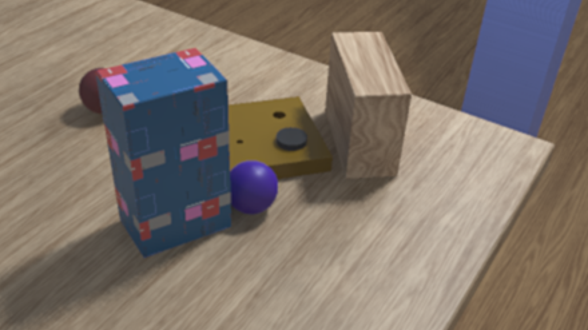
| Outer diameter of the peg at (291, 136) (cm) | 2.7 cm |
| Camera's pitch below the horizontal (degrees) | 37° |
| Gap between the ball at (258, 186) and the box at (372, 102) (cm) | 6.9 cm |
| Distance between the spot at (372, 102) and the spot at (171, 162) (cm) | 17.3 cm |
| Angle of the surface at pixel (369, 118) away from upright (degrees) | 0° |
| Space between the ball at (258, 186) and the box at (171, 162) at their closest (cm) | 0.4 cm |
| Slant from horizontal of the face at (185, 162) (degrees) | 90° |
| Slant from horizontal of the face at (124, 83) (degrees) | 0° |
